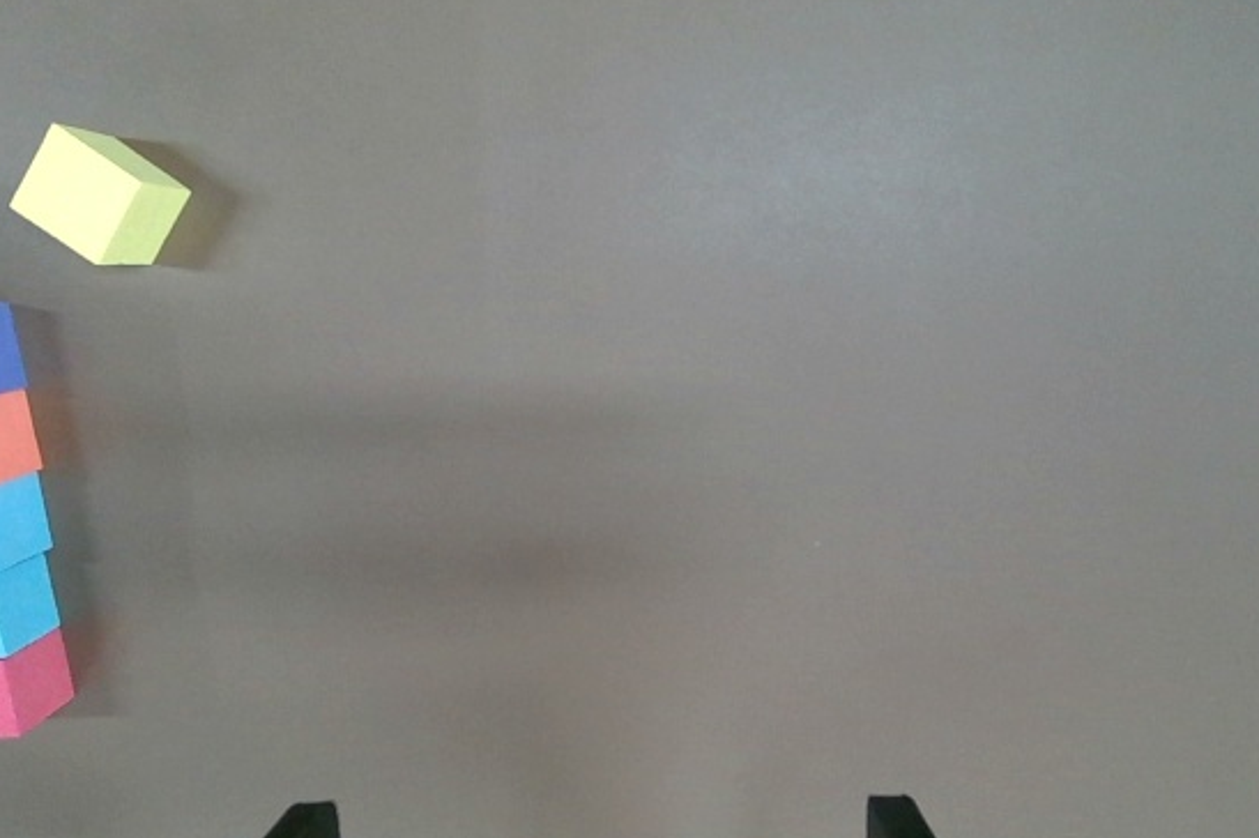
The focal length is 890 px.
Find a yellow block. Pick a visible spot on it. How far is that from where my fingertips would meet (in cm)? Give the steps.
Where the fingertips would meet: at (605, 814), depth: about 16.4 cm
Yellow block: at (109, 203), depth: about 54.3 cm
Forward = object depth - fingertip depth = 54.3 - 16.4 = 37.9 cm
Right of the fingertips: about -33.0 cm
Down from the fingertips: about -23.6 cm
Total distance = sqrt(forward^2 + right^2 + down^2) = sqrt(37.9^2 + (-33.0)^2 + (-23.6)^2) = 55.5 cm
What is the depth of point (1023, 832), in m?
0.715
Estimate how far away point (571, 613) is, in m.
0.673
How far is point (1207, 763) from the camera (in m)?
0.698
